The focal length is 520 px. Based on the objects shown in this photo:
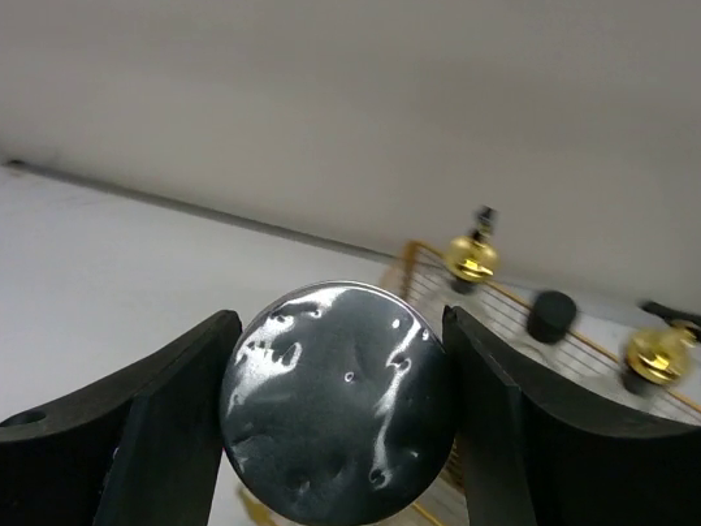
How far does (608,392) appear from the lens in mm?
316

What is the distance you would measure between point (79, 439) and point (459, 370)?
8.7 cm

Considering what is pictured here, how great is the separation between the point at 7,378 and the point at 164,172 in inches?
13.15

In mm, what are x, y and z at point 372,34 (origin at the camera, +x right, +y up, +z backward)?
(23, 233, -517)

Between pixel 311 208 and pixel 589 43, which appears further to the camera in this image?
pixel 311 208

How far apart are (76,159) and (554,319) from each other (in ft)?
2.48

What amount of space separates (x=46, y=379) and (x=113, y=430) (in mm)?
615

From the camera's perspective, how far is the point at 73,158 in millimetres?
794

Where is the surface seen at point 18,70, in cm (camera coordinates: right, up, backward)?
(-44.9, 26.0, -69.1)

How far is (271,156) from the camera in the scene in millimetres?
676

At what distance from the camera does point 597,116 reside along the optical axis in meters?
0.51

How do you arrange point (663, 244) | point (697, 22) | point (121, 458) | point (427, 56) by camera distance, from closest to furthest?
1. point (121, 458)
2. point (697, 22)
3. point (427, 56)
4. point (663, 244)

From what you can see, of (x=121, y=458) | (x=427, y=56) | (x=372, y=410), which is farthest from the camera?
(x=427, y=56)

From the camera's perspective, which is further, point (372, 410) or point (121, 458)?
point (372, 410)

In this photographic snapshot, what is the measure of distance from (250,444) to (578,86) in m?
0.50

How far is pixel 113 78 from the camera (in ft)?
2.15

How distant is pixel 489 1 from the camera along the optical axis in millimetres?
464

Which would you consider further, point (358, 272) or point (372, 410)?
point (358, 272)

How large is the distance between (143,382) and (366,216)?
62.5 centimetres

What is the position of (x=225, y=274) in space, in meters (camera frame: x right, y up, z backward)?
(-0.169, -0.015, -0.700)

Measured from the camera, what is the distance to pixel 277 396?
0.12 meters

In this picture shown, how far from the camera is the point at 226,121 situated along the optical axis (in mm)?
655

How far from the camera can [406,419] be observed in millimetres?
116
